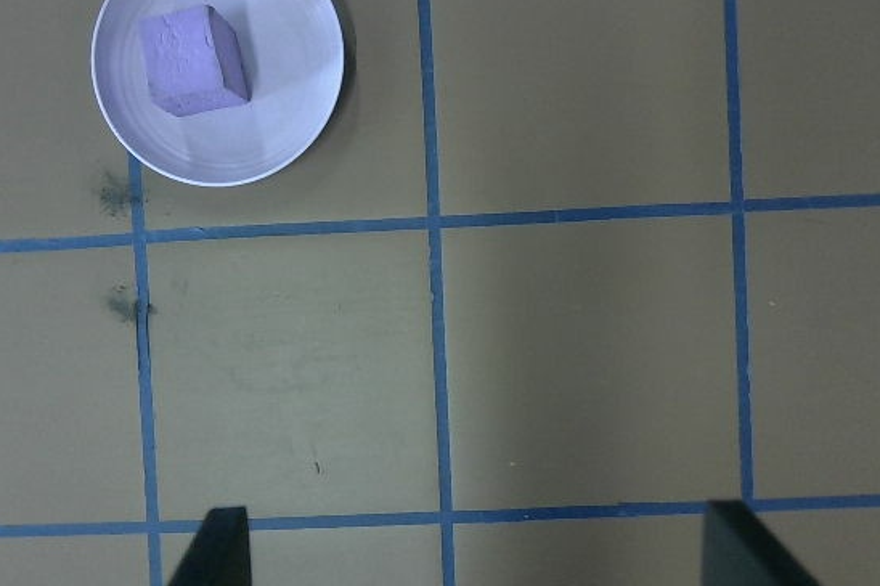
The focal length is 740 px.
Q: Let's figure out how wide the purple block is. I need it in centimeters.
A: around 7.2 centimeters
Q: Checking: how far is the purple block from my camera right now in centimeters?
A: around 53.9 centimeters
